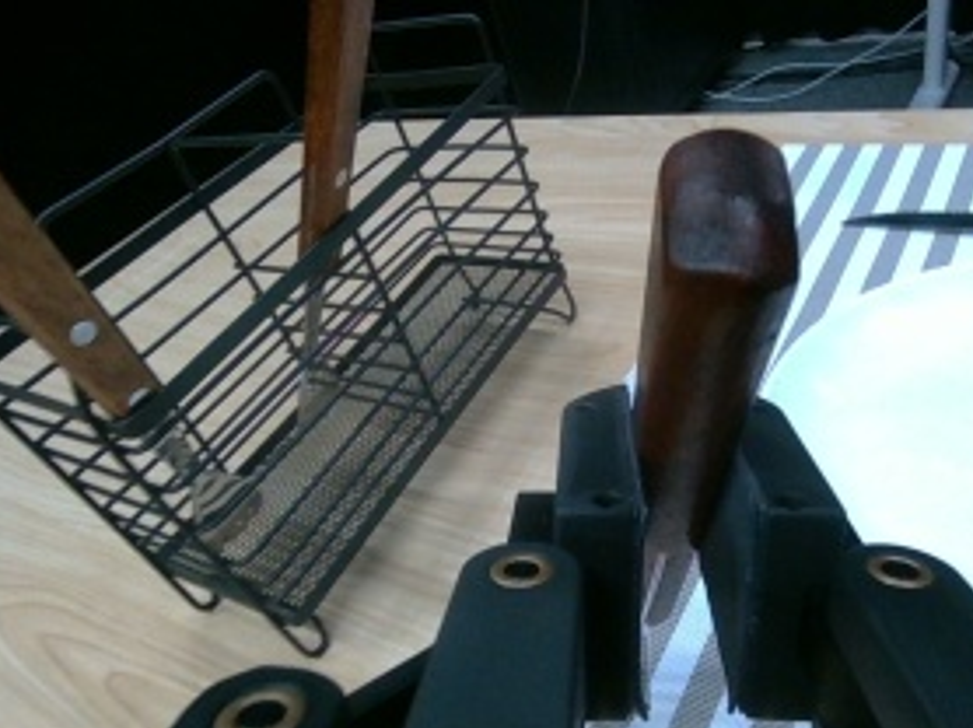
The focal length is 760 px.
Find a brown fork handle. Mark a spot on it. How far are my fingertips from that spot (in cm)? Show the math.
Where the fingertips would meet: pixel (650, 463), depth ~ 11.2 cm
Brown fork handle: pixel (722, 253), depth ~ 6.4 cm
Forward = object depth - fingertip depth = 6.4 - 11.2 = -4.8 cm
Right of the fingertips ~ 0.2 cm
Down from the fingertips ~ -2.0 cm
Total distance = sqrt(forward**2 + right**2 + down**2) = sqrt((-4.8)**2 + 0.2**2 + (-2.0)**2) = 5.2 cm
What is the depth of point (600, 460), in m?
0.085
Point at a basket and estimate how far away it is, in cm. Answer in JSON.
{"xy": [239, 323], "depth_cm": 21.5}
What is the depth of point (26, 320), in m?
0.162
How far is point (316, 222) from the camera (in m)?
0.234
